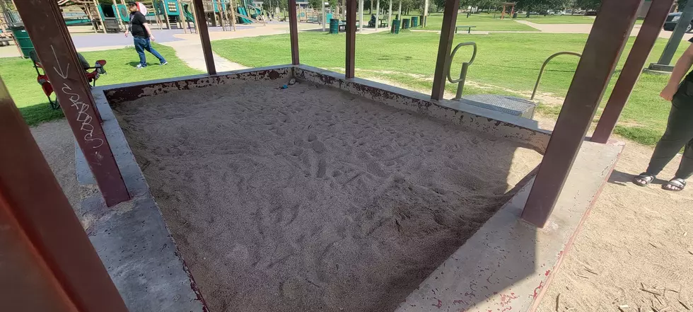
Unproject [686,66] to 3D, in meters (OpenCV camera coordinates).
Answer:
(3.01, -0.79, 2.69)

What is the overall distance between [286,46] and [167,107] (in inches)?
401

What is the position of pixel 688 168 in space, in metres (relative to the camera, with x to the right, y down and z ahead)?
(3.33, 0.12, 2.97)

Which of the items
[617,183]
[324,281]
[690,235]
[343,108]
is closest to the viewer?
[324,281]

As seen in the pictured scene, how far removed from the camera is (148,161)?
3225 millimetres

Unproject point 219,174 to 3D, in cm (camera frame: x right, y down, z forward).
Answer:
(-128, 19, 306)

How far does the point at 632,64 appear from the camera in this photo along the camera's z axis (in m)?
2.71

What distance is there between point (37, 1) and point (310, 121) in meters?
3.18

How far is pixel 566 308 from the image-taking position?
1.84 meters

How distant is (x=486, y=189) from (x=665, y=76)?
8096 millimetres

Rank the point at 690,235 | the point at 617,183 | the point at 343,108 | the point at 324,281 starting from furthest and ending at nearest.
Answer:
the point at 343,108, the point at 617,183, the point at 690,235, the point at 324,281

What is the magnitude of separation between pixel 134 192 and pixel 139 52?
8.50m

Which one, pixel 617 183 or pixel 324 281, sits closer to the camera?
pixel 324 281

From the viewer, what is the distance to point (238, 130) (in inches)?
164

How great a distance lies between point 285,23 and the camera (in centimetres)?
3084

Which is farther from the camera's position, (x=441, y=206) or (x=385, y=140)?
(x=385, y=140)

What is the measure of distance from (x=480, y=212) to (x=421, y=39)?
16736 millimetres

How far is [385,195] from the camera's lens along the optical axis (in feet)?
9.09

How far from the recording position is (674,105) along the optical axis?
2.89m

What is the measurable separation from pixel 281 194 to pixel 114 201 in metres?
1.21

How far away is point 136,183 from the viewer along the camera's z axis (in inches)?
91.7

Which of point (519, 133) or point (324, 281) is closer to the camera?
point (324, 281)

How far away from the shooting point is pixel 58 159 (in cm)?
369
